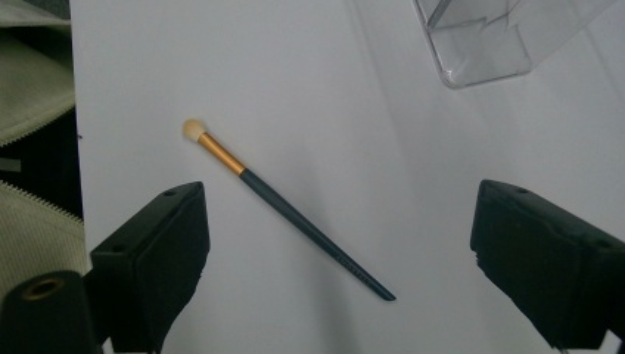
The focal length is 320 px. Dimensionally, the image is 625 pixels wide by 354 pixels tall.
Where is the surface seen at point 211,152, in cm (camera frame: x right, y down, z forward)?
(-6.0, -1.5, 19.1)

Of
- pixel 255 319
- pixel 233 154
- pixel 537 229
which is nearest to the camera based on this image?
pixel 537 229

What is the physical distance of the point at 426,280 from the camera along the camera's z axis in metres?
0.175

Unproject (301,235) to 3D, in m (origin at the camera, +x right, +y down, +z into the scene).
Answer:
(-0.006, 0.033, 0.182)

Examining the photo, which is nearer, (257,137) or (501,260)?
(501,260)

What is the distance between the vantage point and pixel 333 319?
0.564ft

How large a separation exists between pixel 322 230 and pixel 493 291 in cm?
9.9

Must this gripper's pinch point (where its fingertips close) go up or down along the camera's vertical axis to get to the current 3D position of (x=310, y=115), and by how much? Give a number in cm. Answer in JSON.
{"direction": "up", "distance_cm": 4.4}

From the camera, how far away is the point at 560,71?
204mm

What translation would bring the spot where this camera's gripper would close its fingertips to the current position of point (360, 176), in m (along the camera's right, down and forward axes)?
(0.020, -0.007, 0.077)

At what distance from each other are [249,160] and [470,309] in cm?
14.9

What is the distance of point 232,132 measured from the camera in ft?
0.646

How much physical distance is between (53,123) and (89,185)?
7.5 cm

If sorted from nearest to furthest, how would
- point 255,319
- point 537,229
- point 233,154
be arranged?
point 537,229 → point 255,319 → point 233,154

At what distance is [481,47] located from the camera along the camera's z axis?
0.556 feet

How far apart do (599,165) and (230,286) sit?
0.745 ft

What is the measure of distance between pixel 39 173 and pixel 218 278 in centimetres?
14.8

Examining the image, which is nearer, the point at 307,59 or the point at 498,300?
the point at 498,300

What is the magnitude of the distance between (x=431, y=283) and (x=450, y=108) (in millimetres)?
106

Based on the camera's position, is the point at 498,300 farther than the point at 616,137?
No

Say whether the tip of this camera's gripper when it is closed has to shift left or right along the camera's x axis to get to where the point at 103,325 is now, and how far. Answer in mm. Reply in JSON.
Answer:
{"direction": "left", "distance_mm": 49}

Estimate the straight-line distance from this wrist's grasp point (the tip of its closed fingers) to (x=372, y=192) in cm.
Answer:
8.0

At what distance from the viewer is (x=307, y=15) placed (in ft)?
0.708

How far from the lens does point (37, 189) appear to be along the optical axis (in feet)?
0.686

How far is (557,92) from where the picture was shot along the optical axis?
20.1cm

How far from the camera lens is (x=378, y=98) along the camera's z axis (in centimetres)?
20.1

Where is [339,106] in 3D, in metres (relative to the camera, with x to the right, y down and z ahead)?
(0.017, -0.044, 0.200)
